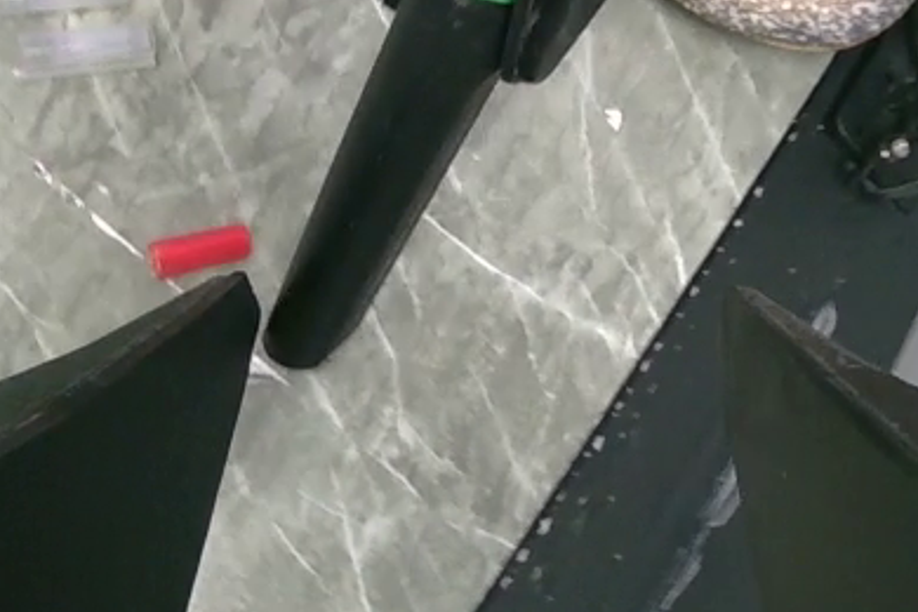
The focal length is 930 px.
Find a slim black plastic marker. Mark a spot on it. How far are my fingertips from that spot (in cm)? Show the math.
Where the fingertips would meet: pixel (482, 303), depth ≈ 14.9 cm
Slim black plastic marker: pixel (436, 71), depth ≈ 12.6 cm
Ahead = object depth - fingertip depth = 12.6 - 14.9 = -2.3 cm
Right of the fingertips ≈ -0.5 cm
Down from the fingertips ≈ -3.4 cm
Straight-line distance = sqrt(ahead^2 + right^2 + down^2) = sqrt((-2.3)^2 + (-0.5)^2 + (-3.4)^2) = 4.1 cm
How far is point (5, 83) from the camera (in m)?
0.29
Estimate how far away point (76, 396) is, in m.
0.09
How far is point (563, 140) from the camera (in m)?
0.38
